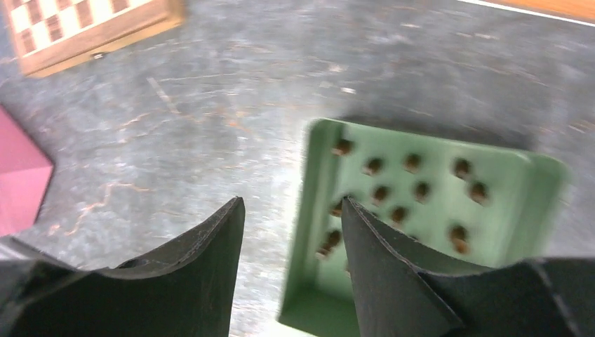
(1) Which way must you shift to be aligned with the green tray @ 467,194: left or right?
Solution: right
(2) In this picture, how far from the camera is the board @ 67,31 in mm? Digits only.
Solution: 389
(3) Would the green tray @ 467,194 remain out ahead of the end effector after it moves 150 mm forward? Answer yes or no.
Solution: no
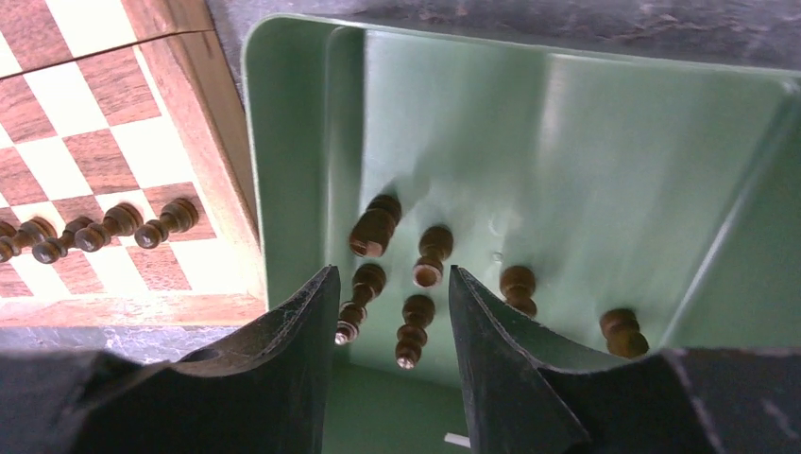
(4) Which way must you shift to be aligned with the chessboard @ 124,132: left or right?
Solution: left
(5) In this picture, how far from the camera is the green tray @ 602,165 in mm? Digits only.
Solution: 166
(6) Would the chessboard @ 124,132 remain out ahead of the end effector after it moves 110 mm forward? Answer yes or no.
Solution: no
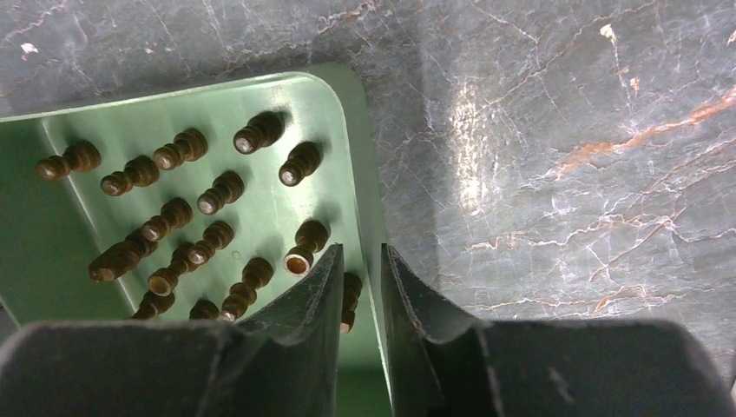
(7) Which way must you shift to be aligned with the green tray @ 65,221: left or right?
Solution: left
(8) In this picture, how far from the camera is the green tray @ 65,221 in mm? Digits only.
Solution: 208
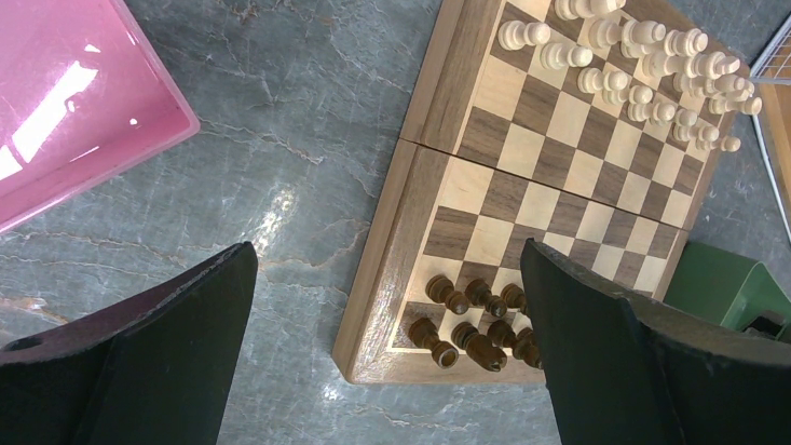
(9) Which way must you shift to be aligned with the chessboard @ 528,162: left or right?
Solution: right
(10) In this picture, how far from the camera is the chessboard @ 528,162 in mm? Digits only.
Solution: 288
